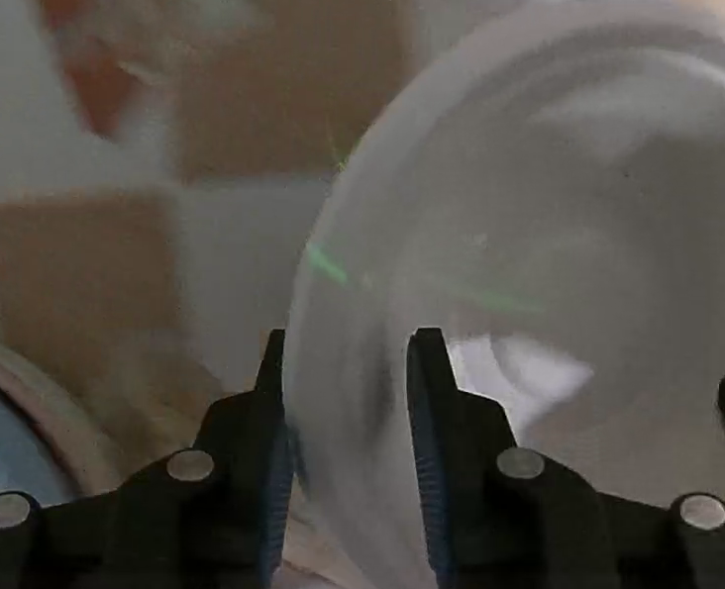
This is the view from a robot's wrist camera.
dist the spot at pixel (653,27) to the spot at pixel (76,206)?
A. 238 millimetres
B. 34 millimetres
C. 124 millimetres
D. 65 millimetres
C.
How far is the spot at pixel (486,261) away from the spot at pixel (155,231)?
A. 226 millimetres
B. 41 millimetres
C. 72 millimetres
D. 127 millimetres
C.
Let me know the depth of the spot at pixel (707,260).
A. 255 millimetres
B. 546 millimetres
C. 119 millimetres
C.
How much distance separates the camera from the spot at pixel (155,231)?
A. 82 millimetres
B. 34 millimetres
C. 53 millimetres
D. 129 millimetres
D.
